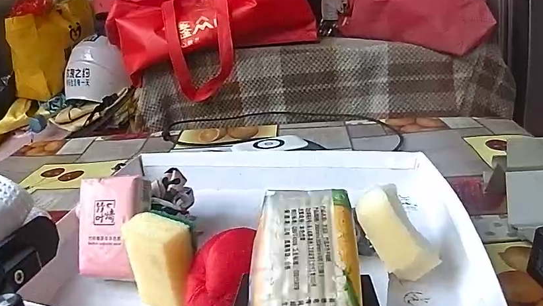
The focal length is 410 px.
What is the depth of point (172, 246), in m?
0.224
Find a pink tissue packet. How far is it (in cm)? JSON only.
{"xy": [106, 228], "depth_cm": 25.5}
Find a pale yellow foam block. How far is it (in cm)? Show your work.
Pixel: (397, 235)
Edge pixels: (366, 191), (423, 276)
Apparent size = sqrt((423 - 366)^2 + (276 - 191)^2) = 102 px
Physical size ≈ 6.6 cm
Distance = focal length * physical size / apparent size = 410 * 6.6 / 102 = 26.5 cm
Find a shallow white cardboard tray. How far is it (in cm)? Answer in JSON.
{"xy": [463, 222], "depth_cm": 27.3}
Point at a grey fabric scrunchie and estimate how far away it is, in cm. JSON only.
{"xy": [172, 192], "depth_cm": 30.0}
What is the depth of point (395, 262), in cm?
24.6
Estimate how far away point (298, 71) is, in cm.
73.0
